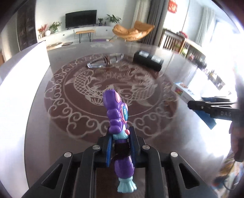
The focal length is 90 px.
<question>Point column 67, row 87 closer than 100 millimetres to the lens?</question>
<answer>No</answer>
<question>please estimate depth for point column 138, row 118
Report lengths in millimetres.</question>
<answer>167 millimetres</answer>
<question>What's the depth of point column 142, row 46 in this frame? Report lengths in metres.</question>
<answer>0.468 metres</answer>
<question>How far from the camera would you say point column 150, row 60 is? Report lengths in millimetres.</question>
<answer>269 millimetres</answer>
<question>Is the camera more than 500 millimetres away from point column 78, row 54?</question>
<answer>No</answer>
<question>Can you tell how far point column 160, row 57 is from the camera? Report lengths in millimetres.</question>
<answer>403 millimetres</answer>
